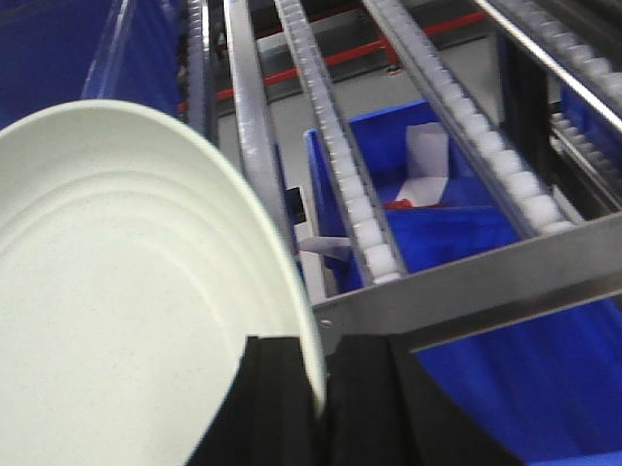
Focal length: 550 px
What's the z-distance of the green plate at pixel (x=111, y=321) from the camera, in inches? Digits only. 7.6
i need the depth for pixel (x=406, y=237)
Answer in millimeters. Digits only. 937
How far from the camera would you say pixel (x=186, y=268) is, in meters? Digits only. 0.183
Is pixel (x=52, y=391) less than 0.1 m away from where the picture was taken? Nope.
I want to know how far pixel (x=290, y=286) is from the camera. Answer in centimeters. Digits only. 12.5
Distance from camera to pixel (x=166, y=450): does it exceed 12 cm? Yep.
